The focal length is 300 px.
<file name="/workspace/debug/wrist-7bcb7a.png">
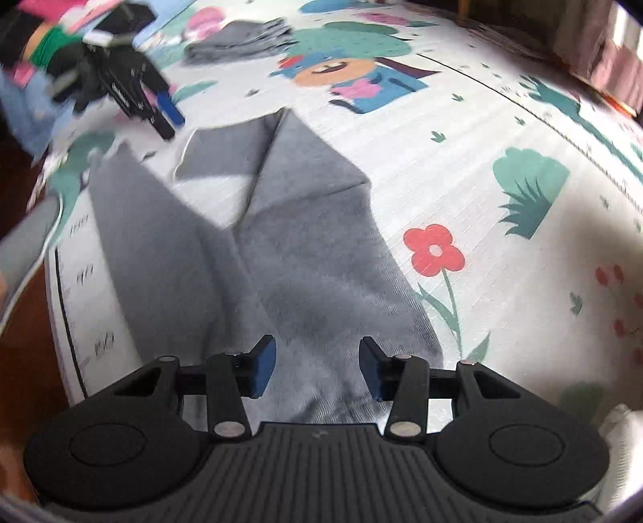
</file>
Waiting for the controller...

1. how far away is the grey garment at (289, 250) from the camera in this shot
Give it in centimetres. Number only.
25.7
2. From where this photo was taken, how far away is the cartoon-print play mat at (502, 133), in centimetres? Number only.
34.5
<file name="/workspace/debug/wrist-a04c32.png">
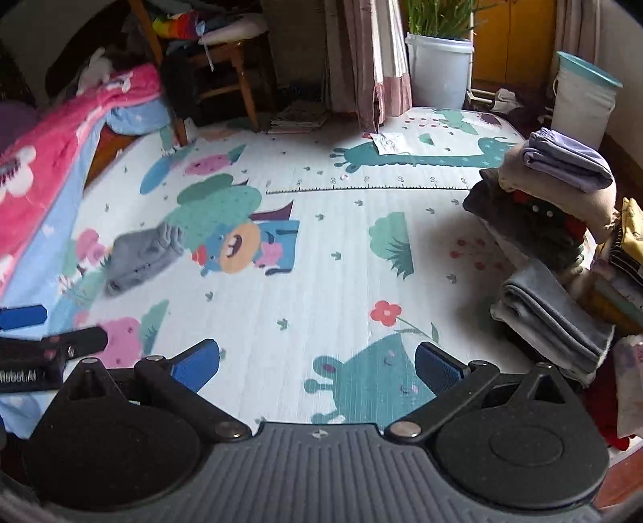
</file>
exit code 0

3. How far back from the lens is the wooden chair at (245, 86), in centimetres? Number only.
102.8
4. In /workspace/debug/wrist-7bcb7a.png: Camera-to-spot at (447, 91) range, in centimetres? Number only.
40.2
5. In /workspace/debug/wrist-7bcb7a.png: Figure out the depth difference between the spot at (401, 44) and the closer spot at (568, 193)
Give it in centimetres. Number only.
23.5
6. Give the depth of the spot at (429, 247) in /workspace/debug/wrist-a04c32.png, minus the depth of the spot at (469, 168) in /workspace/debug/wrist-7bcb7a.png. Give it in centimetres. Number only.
34.8
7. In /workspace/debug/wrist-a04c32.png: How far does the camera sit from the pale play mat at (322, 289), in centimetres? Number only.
61.8
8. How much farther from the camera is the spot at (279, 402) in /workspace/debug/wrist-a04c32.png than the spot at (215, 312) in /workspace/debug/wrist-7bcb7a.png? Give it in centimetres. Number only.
24.1
